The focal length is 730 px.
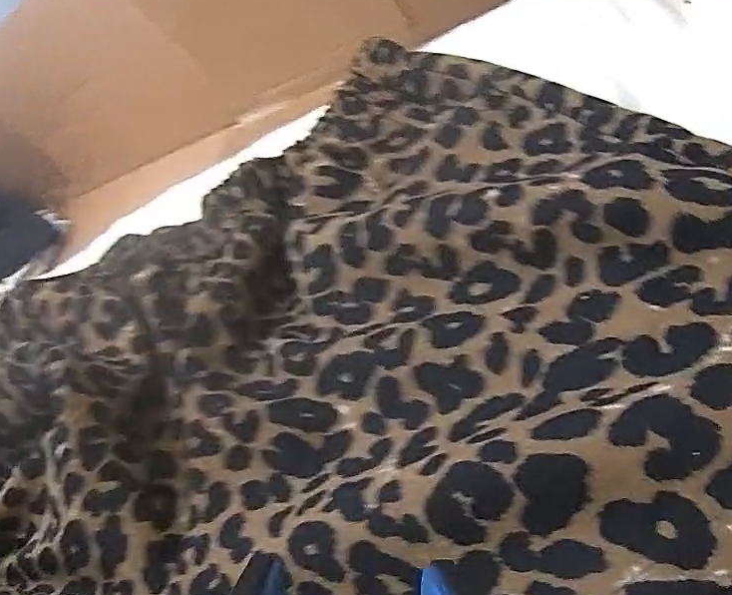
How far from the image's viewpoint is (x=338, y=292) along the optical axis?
359 millimetres

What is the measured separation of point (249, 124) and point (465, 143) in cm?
32.1

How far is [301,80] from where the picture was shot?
59.7 centimetres

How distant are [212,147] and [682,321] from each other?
0.517 meters

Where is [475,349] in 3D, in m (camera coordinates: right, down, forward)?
(0.042, 0.020, 0.286)

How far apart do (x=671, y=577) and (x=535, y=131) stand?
0.723 feet

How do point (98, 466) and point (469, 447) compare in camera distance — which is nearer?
point (469, 447)

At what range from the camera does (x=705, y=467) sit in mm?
199

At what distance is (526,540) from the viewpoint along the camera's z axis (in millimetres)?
223

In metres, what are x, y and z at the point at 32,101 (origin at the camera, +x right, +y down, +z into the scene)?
(-0.356, -0.221, 0.727)

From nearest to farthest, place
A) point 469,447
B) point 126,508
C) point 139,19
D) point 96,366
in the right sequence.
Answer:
point 469,447 < point 126,508 < point 96,366 < point 139,19

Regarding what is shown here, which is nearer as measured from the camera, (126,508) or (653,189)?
(653,189)

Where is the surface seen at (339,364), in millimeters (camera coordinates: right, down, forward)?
(-12, 30, 331)

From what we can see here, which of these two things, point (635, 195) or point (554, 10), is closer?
point (635, 195)

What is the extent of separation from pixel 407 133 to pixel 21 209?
624mm

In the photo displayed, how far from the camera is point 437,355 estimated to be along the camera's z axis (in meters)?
0.297

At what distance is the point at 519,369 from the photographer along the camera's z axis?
26.9 centimetres

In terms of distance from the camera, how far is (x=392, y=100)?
0.429 meters

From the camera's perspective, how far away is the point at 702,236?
0.239m

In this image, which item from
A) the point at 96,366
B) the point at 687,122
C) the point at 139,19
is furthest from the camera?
the point at 139,19

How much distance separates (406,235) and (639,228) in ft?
0.361

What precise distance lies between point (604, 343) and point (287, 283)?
202mm

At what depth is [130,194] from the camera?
737 millimetres
